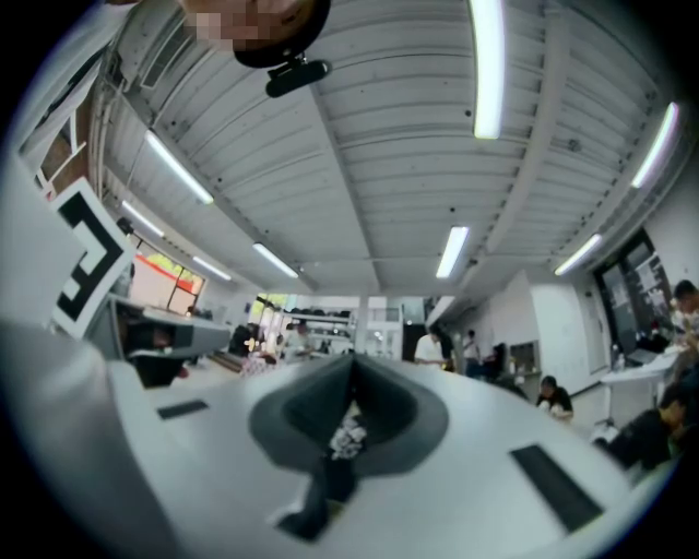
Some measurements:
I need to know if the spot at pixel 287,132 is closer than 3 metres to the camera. yes
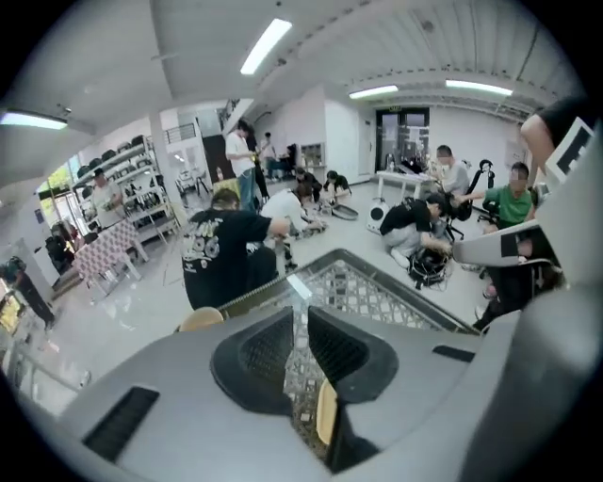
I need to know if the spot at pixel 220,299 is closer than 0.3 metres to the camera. no
